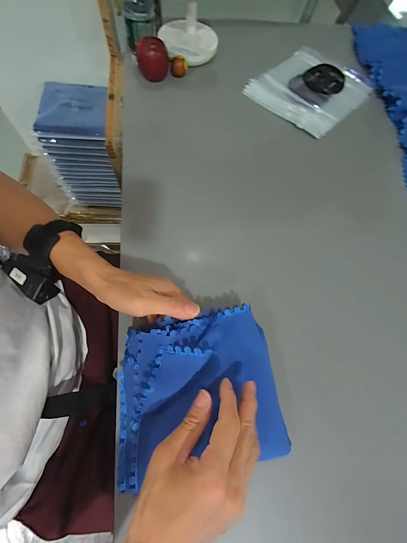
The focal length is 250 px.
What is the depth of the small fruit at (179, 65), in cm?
53.8
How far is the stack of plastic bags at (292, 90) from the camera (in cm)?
55.1
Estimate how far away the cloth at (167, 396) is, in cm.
29.2
